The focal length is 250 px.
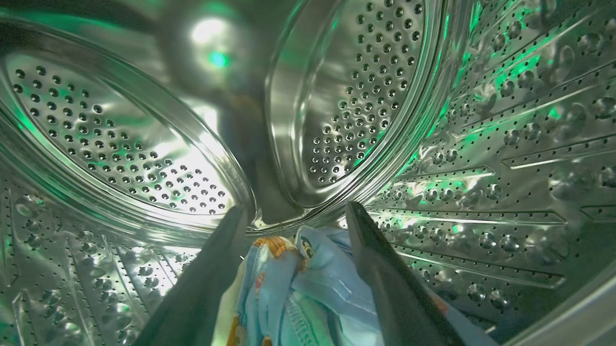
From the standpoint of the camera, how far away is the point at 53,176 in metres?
0.303

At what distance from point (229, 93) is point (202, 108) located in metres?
0.037

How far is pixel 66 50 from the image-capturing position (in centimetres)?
22.6

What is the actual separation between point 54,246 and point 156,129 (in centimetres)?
16.8

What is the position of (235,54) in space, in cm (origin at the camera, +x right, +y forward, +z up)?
(-7.2, 24.2, 11.7)

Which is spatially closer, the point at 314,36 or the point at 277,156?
the point at 314,36

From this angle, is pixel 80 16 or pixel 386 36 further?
pixel 386 36

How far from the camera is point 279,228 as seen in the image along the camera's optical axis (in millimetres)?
389

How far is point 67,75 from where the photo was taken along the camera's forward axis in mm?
247

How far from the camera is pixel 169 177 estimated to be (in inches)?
13.42

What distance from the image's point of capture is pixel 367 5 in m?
0.259

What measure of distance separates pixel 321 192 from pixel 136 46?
28.0 centimetres

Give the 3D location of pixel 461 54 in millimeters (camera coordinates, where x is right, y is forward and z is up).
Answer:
(167, 267, 128)

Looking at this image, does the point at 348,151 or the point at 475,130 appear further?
the point at 348,151

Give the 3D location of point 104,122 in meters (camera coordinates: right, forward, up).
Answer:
(-0.243, 0.286, 0.060)

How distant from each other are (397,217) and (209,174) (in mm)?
252

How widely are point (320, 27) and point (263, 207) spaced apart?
247mm

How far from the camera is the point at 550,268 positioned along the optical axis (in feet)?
0.564

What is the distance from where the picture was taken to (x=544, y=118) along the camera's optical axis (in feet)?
0.626

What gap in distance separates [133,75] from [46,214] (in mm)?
195

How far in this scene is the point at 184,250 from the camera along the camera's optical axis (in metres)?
0.353
